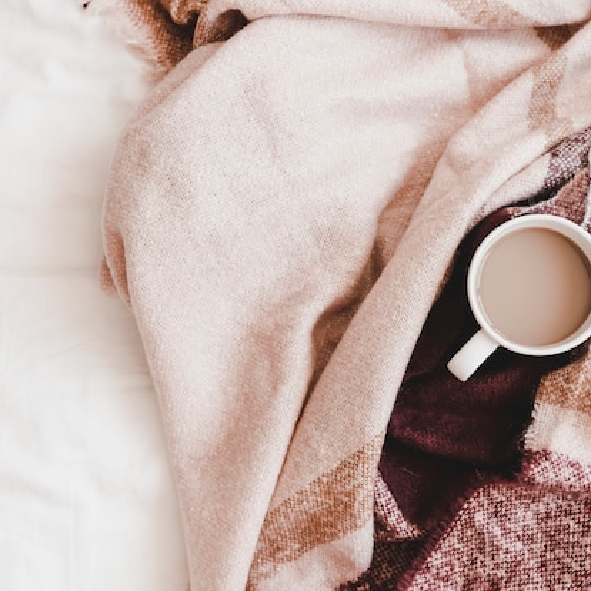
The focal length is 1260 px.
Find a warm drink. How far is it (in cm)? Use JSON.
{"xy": [536, 287], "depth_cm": 76.4}
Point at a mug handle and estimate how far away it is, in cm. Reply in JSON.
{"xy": [471, 354], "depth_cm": 73.1}
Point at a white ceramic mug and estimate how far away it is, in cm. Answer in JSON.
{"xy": [533, 290], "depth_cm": 76.4}
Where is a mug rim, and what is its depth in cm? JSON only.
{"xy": [588, 254], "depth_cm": 75.2}
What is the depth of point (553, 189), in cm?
79.0
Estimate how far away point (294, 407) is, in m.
0.775
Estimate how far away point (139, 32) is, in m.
0.844
